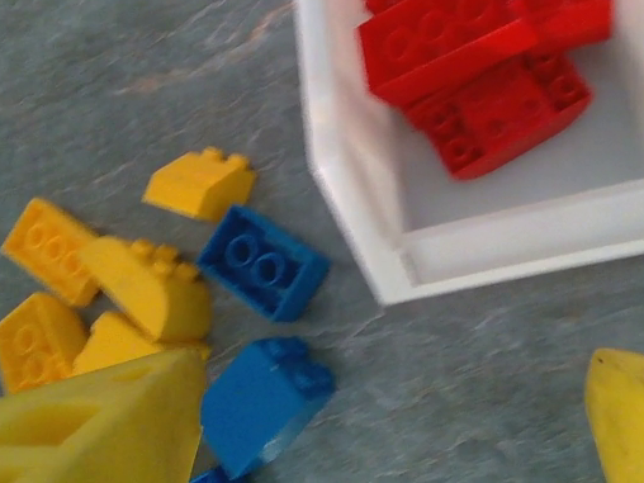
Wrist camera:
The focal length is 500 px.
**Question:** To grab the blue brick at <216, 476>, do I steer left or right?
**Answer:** left

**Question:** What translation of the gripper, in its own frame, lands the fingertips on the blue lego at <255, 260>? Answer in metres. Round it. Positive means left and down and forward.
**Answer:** [+0.06, +0.05, +0.11]

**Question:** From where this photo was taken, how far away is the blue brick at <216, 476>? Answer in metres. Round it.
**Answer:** 0.19

